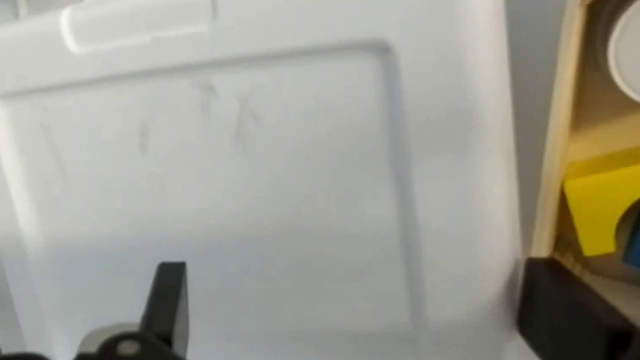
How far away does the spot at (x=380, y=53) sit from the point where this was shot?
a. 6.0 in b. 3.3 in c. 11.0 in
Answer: a.
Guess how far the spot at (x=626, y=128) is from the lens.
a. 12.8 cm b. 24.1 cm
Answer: b.
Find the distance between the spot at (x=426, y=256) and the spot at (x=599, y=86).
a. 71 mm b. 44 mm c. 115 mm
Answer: c.
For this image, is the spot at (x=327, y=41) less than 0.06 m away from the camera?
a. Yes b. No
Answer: b.
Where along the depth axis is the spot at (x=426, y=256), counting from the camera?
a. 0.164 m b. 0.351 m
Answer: a.
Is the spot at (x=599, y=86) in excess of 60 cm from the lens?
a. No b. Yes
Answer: a.
